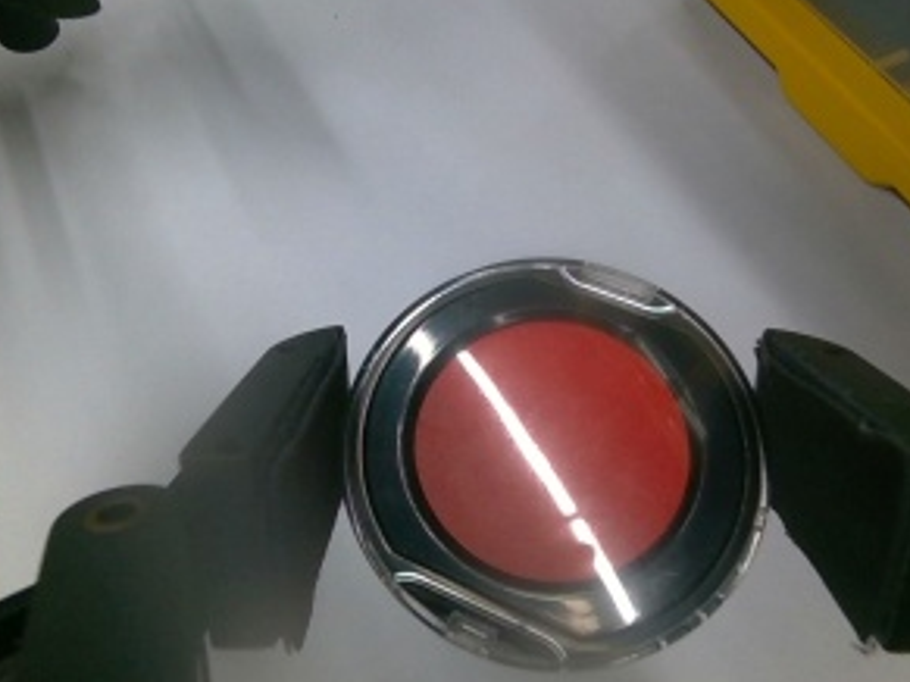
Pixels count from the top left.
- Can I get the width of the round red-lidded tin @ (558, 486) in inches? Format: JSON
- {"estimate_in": 2.0}
